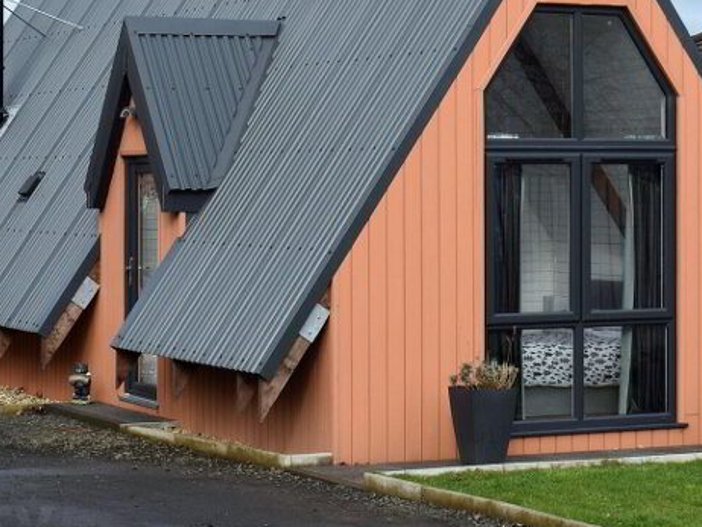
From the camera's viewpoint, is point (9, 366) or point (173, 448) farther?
point (9, 366)

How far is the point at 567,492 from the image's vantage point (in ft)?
46.1

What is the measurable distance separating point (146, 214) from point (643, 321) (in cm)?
539

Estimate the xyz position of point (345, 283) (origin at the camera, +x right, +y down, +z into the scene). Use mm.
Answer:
(-43, 158, 15808)

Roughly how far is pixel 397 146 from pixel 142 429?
4.09 m

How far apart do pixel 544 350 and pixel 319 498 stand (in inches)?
126

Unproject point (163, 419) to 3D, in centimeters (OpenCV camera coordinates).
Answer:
(-180, 150, 1893)

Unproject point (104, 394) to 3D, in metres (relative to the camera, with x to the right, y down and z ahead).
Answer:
(-2.59, 1.37, 20.65)

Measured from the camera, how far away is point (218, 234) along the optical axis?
17.8 meters

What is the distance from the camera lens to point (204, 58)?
1903 centimetres

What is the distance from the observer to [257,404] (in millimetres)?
16895

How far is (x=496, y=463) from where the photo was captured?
15.5 m

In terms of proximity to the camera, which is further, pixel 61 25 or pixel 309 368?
pixel 61 25

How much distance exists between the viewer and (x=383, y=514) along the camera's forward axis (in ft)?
44.9

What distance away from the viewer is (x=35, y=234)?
2205cm

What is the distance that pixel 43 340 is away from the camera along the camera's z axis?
67.2ft

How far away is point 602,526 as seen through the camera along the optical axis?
12.6 metres

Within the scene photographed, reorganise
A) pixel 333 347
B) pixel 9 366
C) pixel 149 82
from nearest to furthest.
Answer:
pixel 333 347 < pixel 149 82 < pixel 9 366

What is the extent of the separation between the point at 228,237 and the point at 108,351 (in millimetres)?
3415

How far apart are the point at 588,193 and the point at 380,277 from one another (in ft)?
7.00

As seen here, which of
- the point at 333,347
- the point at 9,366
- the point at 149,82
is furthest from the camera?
the point at 9,366

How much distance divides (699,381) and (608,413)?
2.94 feet
